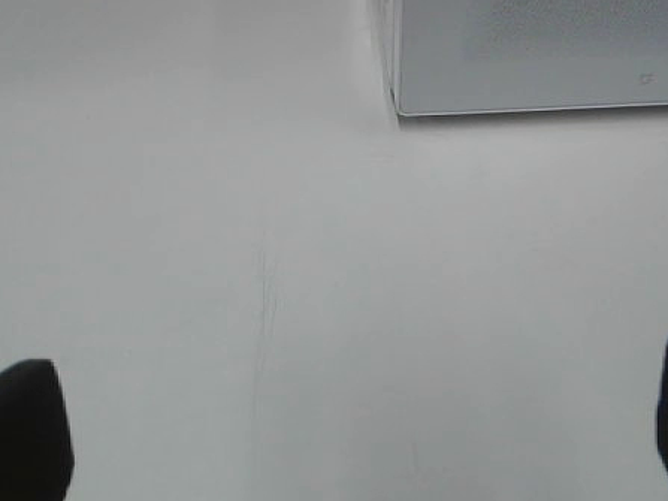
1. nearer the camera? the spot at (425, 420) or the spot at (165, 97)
The spot at (425, 420)
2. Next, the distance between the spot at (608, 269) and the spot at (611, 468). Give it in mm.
132 millimeters
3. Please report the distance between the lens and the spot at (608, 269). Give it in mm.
461 millimeters
